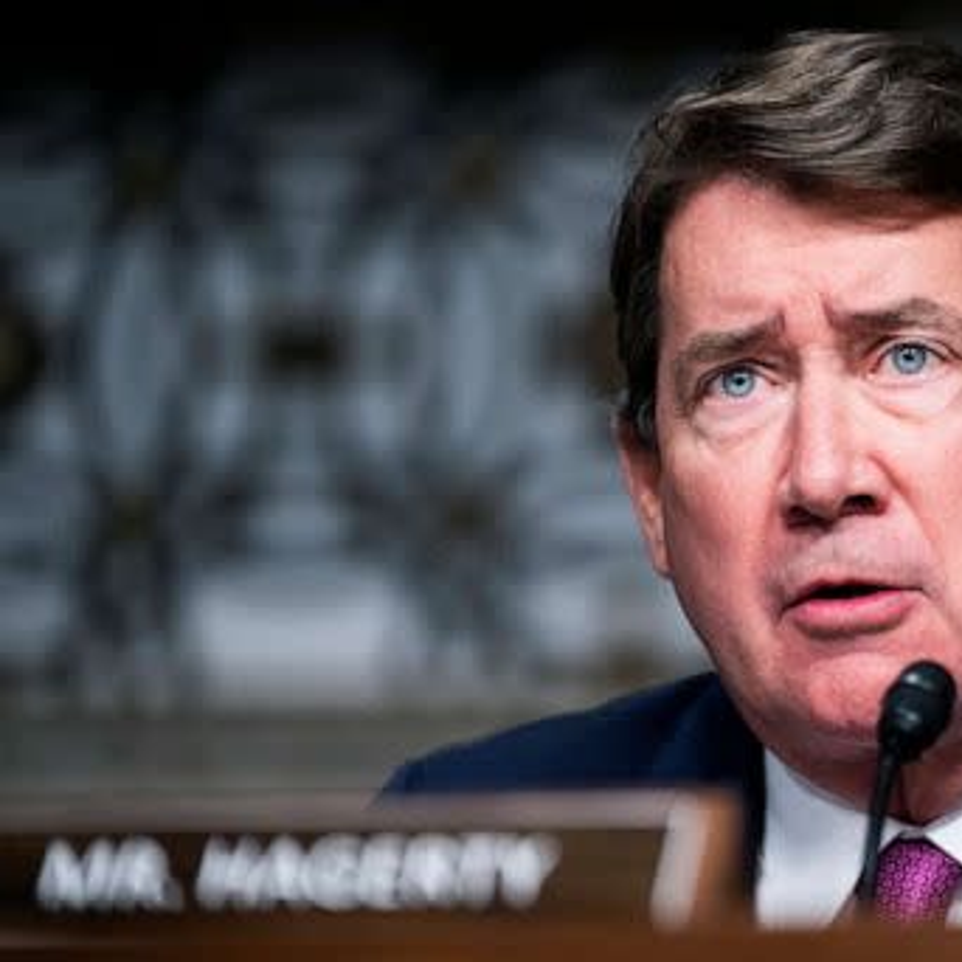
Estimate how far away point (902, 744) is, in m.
2.159
